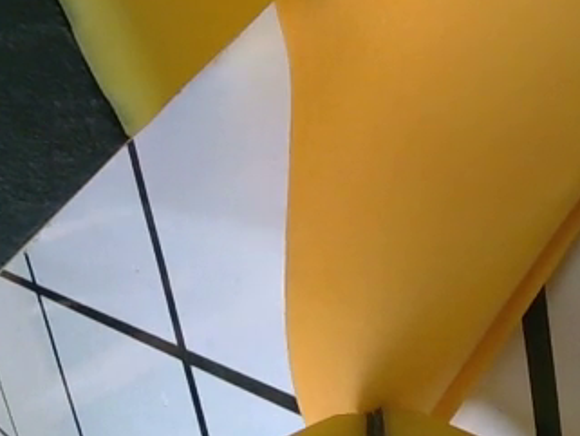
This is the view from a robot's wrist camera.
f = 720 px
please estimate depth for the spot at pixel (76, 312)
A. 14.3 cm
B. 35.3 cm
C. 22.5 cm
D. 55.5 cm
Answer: C
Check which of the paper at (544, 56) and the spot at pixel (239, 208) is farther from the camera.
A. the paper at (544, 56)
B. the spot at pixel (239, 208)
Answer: B
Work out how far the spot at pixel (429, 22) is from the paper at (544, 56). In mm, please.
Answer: 15 mm
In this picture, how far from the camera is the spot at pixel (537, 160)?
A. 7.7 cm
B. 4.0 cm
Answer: A
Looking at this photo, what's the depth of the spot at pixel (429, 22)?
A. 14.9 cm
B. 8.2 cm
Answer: B
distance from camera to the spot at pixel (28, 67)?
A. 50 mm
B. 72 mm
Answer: B
